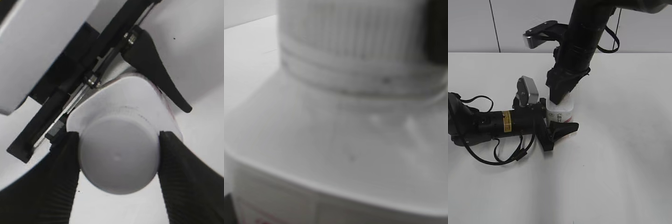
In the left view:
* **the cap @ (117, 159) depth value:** 10.4 cm.
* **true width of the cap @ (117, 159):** 3.5 cm.
